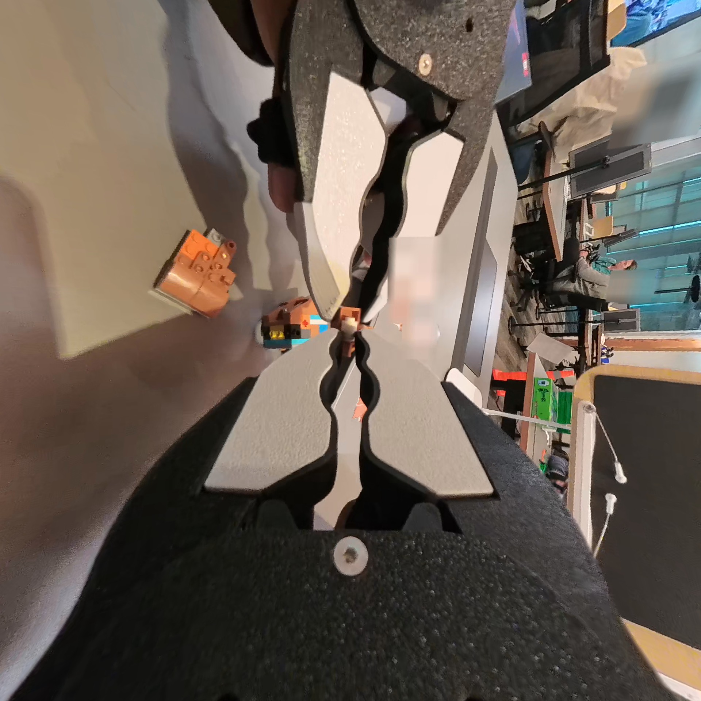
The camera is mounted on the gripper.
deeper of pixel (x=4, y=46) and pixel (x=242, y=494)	Pixel (x=4, y=46).
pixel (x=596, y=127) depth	1.653 m.
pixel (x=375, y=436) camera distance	0.077 m.
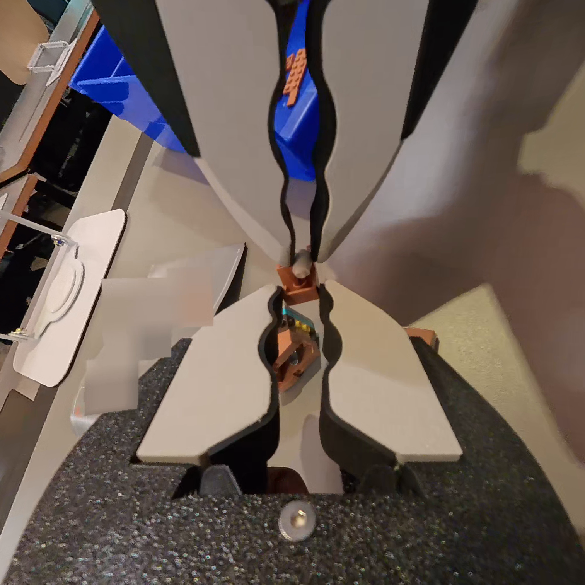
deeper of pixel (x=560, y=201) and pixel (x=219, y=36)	Pixel (x=560, y=201).
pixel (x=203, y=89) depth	0.084 m.
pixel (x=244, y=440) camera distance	0.066 m.
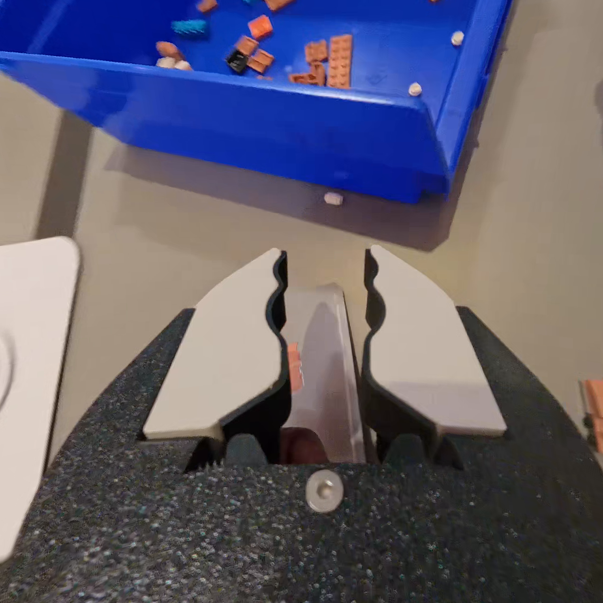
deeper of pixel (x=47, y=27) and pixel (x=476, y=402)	Pixel (x=47, y=27).
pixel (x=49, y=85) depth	0.203 m.
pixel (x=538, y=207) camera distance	0.172 m.
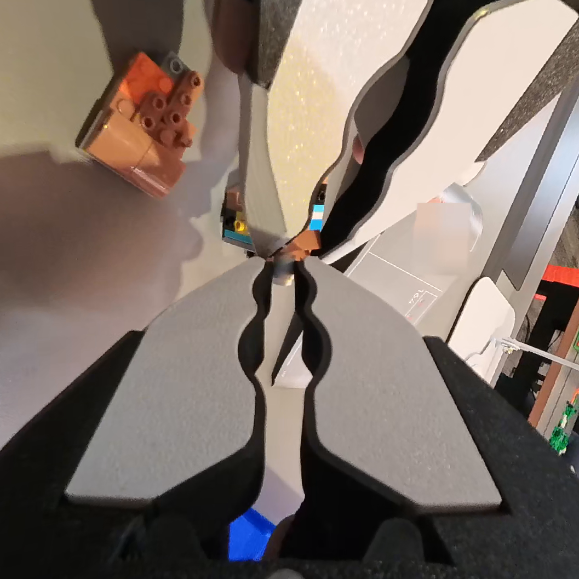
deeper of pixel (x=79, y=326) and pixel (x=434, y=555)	Pixel (x=79, y=326).
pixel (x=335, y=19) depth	0.091 m.
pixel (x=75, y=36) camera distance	0.145 m.
